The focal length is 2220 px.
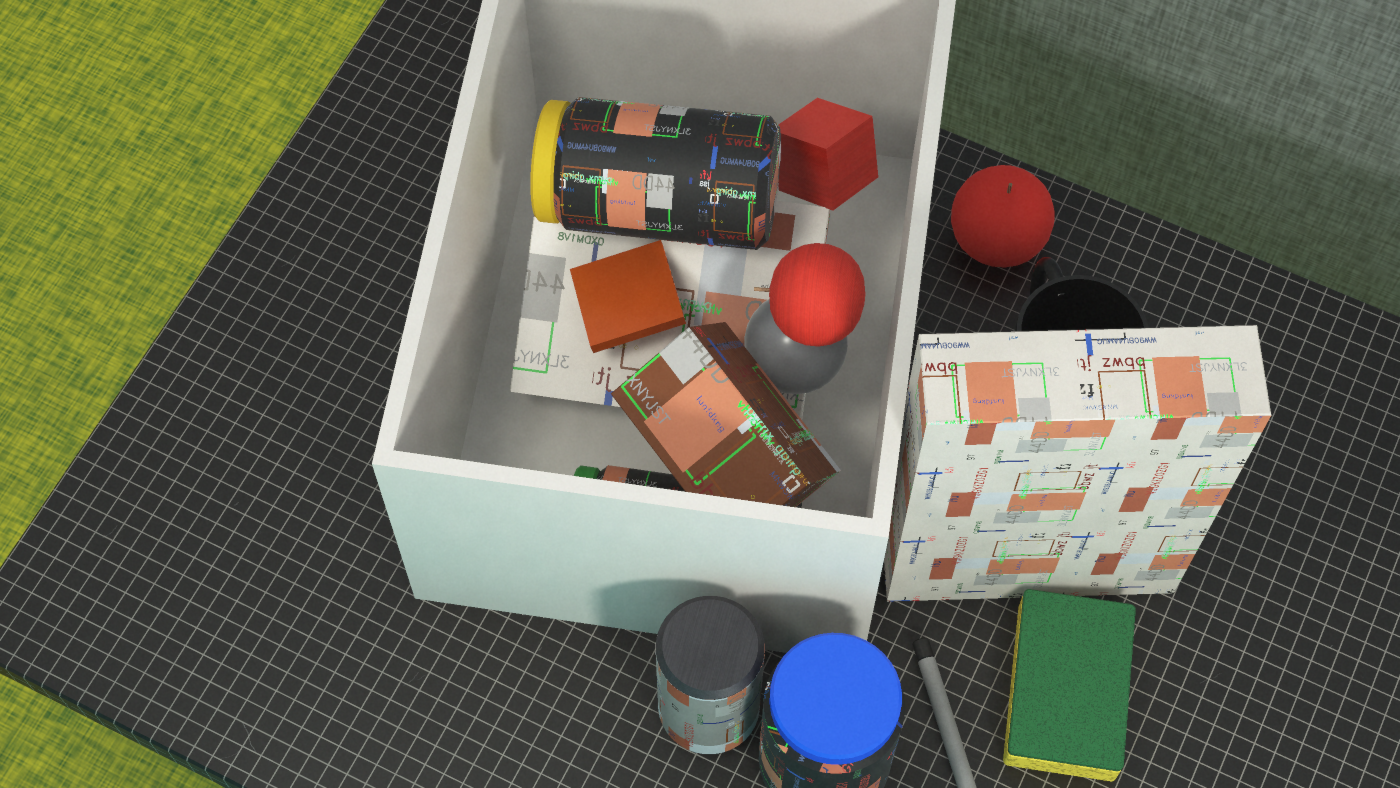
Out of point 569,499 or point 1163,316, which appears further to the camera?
point 1163,316

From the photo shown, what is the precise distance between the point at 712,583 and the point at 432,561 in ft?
0.599

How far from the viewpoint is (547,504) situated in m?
1.296

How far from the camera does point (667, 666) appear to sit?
1.331m

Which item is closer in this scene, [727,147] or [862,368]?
[727,147]

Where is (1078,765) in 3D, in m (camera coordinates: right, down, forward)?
(0.240, 0.235, 1.405)

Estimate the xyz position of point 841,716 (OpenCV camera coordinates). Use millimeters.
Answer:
(83, 189, 1303)

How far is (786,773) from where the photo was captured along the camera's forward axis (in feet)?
4.413

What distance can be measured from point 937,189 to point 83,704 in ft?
2.281

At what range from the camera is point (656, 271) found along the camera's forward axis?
1453mm

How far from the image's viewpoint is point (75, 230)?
2.388m

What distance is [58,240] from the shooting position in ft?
7.818

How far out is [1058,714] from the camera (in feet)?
4.641

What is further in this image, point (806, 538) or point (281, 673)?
point (281, 673)

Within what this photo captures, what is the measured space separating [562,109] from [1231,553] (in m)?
0.537

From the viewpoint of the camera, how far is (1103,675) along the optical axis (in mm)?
1426

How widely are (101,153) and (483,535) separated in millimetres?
1245
